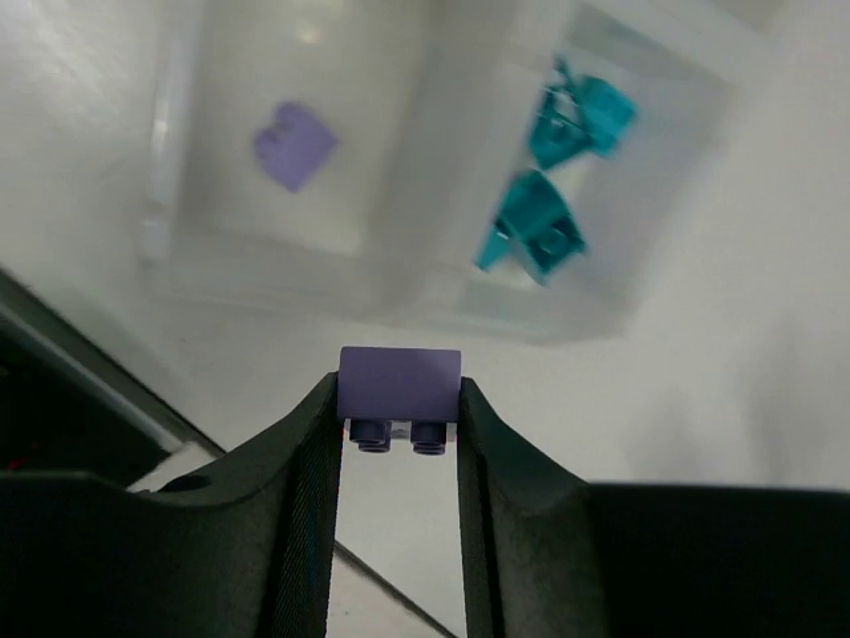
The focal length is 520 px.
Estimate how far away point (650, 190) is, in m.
0.274
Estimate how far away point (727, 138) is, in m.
0.243
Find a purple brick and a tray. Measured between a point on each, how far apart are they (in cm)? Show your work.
Purple brick: pixel (400, 382), depth ≈ 13.7 cm
Tray: pixel (412, 146), depth ≈ 25.9 cm
Offset in the image plane ≈ 10.3 cm
Depth offset = 25.9 − 13.7 = 12.2 cm
Total distance = √(offset in the image plane² + depth offset²) = √(10.3² + 12.2²) = 16.0 cm
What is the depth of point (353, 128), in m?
0.259
